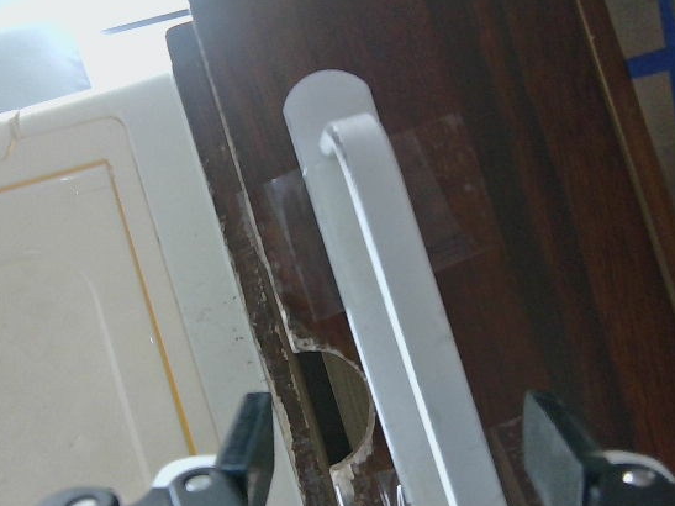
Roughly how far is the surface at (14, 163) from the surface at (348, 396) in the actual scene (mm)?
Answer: 179 mm.
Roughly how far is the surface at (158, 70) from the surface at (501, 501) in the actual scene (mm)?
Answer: 225 mm.
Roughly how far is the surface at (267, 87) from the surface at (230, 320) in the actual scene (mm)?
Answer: 105 mm.
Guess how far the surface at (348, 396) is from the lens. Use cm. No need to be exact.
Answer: 25 cm.
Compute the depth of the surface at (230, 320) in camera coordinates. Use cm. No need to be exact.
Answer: 26 cm.
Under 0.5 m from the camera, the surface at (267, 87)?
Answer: Yes.
